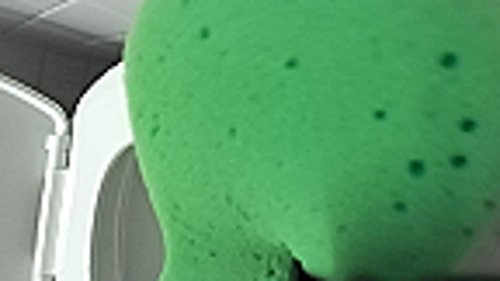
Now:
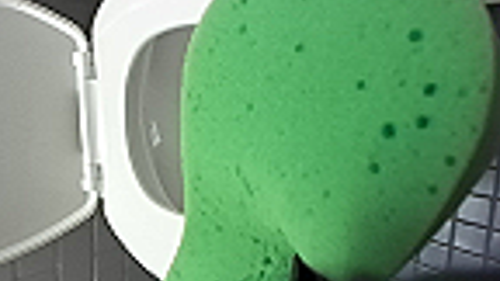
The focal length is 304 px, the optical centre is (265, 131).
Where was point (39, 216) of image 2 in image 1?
out of view
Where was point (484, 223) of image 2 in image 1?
out of view
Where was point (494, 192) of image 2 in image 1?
out of view
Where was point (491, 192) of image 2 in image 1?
out of view
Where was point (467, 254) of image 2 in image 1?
out of view
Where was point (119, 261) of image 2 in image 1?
out of view
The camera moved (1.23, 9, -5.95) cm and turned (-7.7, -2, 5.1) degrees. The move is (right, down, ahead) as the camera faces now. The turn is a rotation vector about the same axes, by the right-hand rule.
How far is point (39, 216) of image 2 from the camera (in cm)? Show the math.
In image 1: out of view, so can't triangulate
Estimated depth ≈ 42.8 cm
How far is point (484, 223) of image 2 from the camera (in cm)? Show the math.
In image 1: out of view, so can't triangulate
Estimated depth ≈ 50.3 cm
